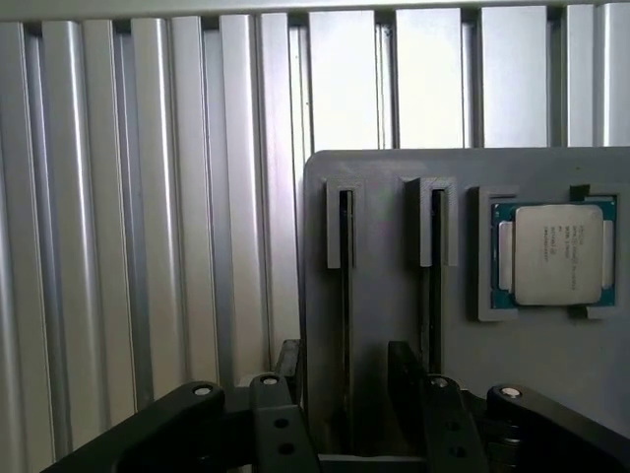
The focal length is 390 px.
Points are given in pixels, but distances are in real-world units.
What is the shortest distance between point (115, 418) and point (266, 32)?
192 millimetres

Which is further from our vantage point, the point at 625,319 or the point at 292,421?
the point at 625,319

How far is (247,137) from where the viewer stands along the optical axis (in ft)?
0.58

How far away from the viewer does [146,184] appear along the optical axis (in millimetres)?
178

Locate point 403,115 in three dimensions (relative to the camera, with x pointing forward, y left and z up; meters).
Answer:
(0.177, -0.041, 0.057)

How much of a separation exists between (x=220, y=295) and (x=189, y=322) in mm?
19

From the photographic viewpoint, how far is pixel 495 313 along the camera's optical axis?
0.16m

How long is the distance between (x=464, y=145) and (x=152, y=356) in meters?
0.18

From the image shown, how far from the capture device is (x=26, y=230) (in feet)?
0.58

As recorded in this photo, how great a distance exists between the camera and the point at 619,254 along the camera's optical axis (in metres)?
0.16

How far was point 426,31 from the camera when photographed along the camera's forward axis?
0.18m

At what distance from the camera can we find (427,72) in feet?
0.58

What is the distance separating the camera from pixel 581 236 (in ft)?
0.52

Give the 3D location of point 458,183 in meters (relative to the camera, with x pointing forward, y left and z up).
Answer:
(0.172, -0.064, 0.025)

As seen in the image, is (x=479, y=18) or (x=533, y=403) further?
(x=479, y=18)

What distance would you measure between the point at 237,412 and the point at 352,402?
0.09 meters
